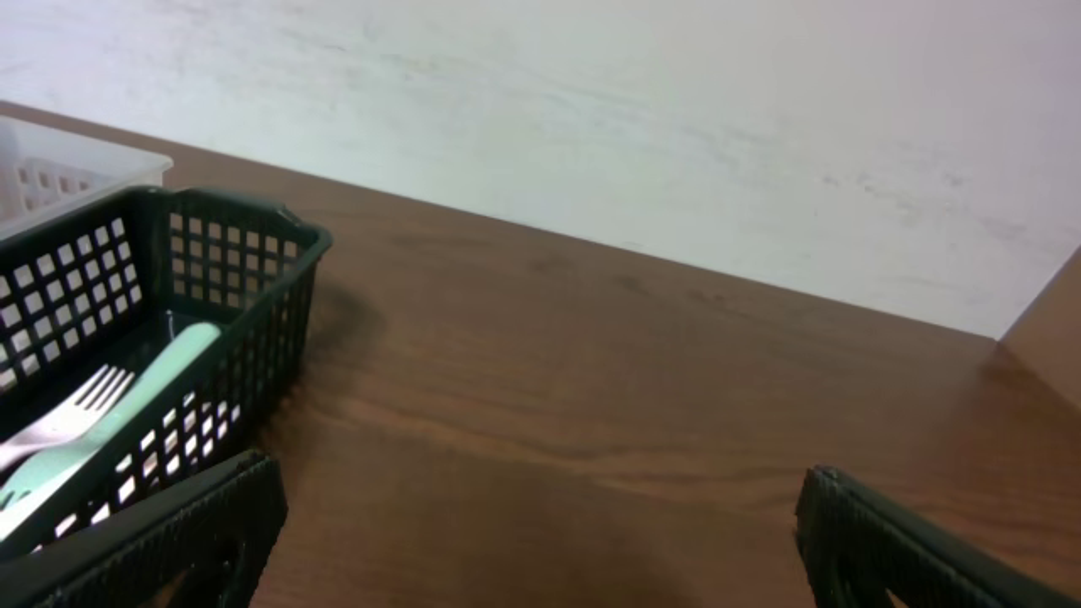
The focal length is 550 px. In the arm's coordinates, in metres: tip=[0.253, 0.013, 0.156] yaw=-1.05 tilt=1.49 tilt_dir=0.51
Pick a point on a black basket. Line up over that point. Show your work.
Black basket: at (186, 269)
Spot straight below the gripper: below the image
Gap right in the image ~ -0.208 m
Gap up in the image ~ 0.243 m
Image right, in the arm's axes = (cos(yaw), sin(yaw)) = (cos(-1.05), sin(-1.05)) = (0.498, -0.867)
Image up, in the arm's axes = (-sin(yaw), cos(yaw)) = (0.867, 0.498)
Move = gap right * image right + gap up * image up = -0.208 * (0.498, -0.867) + 0.243 * (0.867, 0.498) = (0.107, 0.301) m
New position = tip + move = (0.253, 0.013) + (0.107, 0.301) = (0.360, 0.314) m
Distance to move = sqrt(0.107**2 + 0.301**2) = 0.319 m
Already lined up (within 0.02 m)? 0.319 >= 0.02, so no
